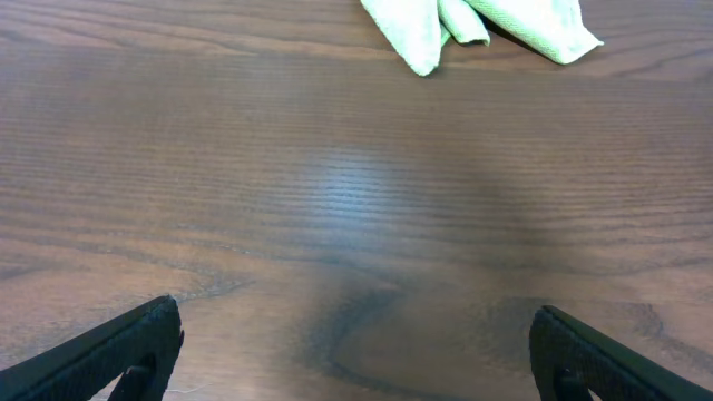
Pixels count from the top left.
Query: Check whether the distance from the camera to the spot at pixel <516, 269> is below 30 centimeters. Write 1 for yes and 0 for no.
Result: 1
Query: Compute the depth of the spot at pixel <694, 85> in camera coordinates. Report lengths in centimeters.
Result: 28.5 centimeters
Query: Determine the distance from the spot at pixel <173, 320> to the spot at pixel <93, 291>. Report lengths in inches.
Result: 5.2 inches
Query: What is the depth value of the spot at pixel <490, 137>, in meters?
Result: 0.250 meters
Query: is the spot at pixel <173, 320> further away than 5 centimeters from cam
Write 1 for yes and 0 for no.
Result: 1
